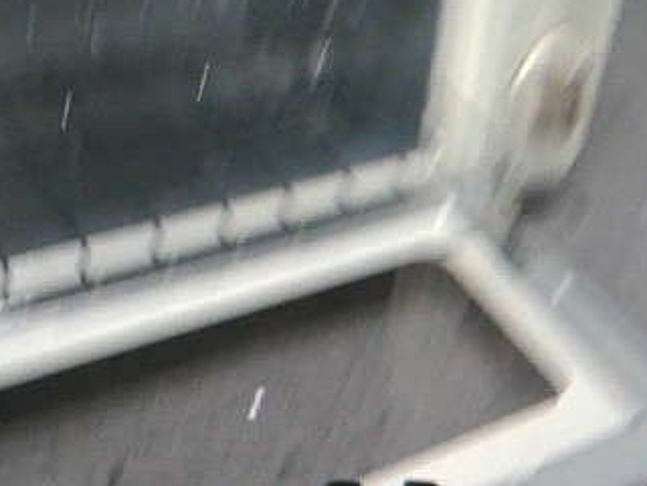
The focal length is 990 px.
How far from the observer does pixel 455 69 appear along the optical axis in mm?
391

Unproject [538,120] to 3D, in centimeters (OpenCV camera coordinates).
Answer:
(8.9, -5.0, 40.8)

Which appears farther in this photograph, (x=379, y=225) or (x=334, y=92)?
(x=334, y=92)

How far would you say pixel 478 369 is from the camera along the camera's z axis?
385 millimetres

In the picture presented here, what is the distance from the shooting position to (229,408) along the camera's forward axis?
14.37 inches

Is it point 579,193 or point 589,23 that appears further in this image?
point 579,193

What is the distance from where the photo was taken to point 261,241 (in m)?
0.38

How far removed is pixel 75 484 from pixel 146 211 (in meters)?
0.11

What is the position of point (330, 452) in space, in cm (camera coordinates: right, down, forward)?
(0.3, 7.4, 34.9)

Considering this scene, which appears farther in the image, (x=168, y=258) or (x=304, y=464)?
(x=168, y=258)

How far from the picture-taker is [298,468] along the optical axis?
343 mm

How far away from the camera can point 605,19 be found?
0.39 meters

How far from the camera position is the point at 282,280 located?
36.8cm

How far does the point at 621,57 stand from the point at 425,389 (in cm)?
33.7

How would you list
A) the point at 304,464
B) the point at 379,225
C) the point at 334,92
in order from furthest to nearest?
the point at 334,92
the point at 379,225
the point at 304,464

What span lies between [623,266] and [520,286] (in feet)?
0.33

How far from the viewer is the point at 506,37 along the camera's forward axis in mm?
387

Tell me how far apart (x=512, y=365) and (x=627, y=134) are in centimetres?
21.6

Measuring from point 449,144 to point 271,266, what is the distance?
3.79 inches

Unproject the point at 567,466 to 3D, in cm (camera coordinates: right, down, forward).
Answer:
(7.7, 7.0, 30.9)

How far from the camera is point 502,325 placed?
1.280ft

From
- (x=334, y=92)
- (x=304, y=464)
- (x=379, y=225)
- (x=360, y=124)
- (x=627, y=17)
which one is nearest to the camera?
(x=304, y=464)
